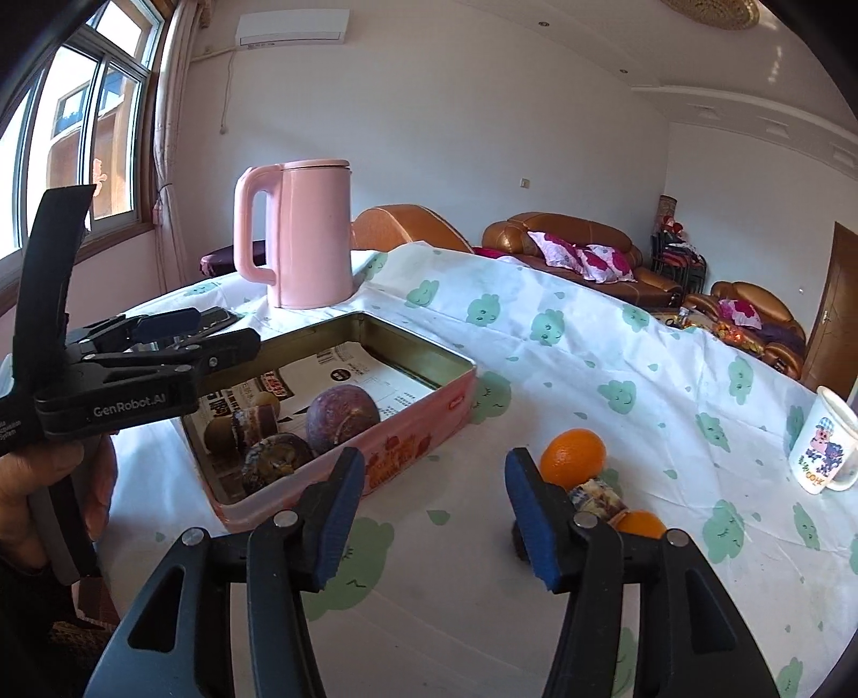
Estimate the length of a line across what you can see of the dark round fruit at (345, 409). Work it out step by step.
Real size ≈ 4.5 cm
Opposite edges: (307, 432), (370, 396)
Apparent size = sqrt((370 - 307)^2 + (432 - 396)^2) = 73 px
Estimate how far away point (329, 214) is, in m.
0.41
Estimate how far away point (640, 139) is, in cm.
271.9
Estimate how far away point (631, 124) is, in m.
2.57
